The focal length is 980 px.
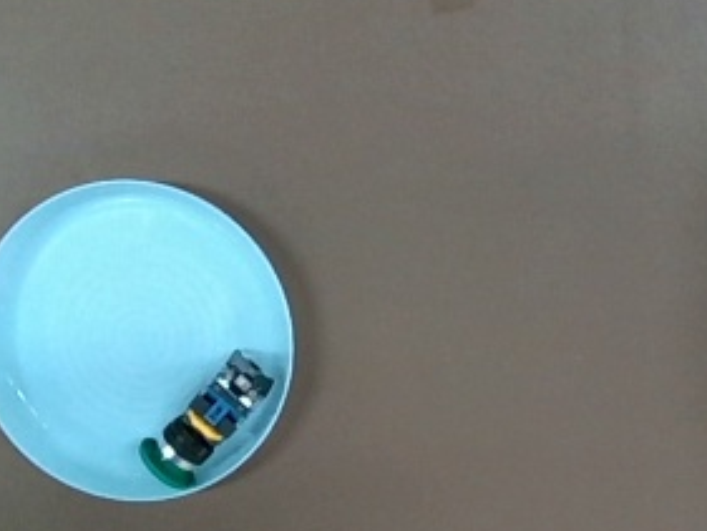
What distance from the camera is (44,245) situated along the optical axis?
56.8 cm

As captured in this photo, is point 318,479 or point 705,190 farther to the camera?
point 318,479

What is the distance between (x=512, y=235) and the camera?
54.6 centimetres

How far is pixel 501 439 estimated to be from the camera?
1.834ft

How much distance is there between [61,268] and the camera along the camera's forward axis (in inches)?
22.45

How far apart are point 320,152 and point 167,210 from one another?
0.305 ft

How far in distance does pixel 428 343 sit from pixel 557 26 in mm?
190

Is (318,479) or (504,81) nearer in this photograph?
(504,81)

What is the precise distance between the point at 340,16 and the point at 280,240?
0.129 metres

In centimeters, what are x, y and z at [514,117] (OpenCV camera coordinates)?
(9.0, -8.2, 53.9)

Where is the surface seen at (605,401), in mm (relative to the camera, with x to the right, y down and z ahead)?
(145, 78, 551)

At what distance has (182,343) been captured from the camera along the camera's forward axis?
1.865ft

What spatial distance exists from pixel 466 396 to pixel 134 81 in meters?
0.259

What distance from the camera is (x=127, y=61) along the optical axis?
55.7cm

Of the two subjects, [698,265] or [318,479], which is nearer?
[698,265]

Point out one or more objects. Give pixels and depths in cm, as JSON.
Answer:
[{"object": "green cap", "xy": [205, 419], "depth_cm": 53.7}, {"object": "light blue plate", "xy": [79, 323], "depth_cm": 57.3}]

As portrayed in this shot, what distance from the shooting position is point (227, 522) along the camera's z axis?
1.904 feet

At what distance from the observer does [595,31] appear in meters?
0.530
